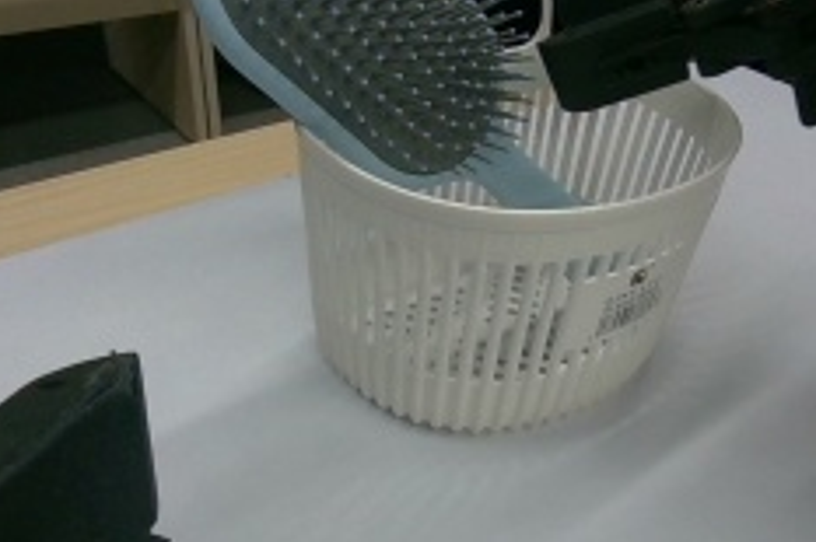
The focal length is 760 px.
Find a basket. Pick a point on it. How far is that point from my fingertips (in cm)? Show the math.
Where the fingertips would meet: at (513, 369), depth ≈ 11.2 cm
Basket: at (488, 305), depth ≈ 23.9 cm
Ahead = object depth − fingertip depth = 23.9 − 11.2 = 12.7 cm
Right of the fingertips ≈ 0.4 cm
Down from the fingertips ≈ -1.2 cm
Total distance = √(ahead² + right² + down²) = √(12.7² + 0.4² + (-1.2)²) = 12.8 cm
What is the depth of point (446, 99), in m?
0.245
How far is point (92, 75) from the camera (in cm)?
200.2
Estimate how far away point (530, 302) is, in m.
0.238
